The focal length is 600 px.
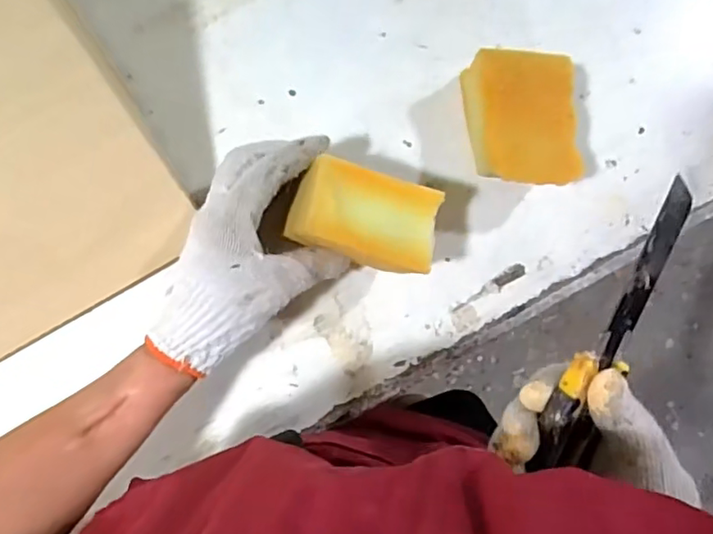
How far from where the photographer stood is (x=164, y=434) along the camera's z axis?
40.1 cm

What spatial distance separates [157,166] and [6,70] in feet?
0.30

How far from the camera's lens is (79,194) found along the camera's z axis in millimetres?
361

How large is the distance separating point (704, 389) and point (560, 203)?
1.13 m

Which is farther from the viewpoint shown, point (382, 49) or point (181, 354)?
point (382, 49)

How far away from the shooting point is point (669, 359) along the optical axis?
131.9cm

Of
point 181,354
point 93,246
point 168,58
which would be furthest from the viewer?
point 168,58

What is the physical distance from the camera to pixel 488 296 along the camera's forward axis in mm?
421

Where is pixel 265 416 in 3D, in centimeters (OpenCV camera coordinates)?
(-6.2, 10.3, 40.9)

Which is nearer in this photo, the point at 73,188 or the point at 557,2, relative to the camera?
the point at 73,188

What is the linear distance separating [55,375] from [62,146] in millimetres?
212

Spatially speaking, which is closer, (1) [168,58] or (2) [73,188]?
(2) [73,188]

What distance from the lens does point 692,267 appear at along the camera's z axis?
1319 mm

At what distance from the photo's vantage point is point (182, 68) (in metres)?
0.42

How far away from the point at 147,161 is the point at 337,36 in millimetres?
165

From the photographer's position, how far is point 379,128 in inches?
16.72

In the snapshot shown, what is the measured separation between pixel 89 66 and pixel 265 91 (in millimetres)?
124

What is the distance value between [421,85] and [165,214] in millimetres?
202

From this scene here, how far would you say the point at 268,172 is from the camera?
1.150 feet

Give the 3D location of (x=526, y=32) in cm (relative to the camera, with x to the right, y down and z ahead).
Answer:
(12.4, -17.2, 43.5)

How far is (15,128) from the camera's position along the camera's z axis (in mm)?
335

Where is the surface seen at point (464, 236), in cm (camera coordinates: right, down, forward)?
(7.7, -2.2, 42.4)

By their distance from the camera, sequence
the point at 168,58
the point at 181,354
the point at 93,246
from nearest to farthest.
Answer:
the point at 181,354 → the point at 93,246 → the point at 168,58
